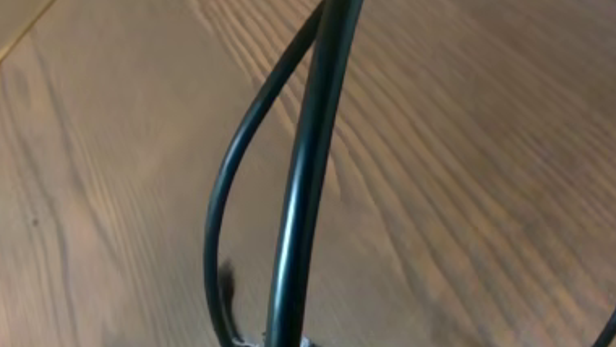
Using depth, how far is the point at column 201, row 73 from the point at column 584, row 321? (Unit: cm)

35.1 cm.

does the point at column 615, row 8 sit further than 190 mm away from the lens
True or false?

True.

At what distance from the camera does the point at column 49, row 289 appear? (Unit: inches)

18.4 in.

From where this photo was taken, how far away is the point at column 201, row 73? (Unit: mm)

473 mm.

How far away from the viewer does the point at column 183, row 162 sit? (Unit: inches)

17.4 in.

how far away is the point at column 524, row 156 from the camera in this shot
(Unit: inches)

12.1 in.

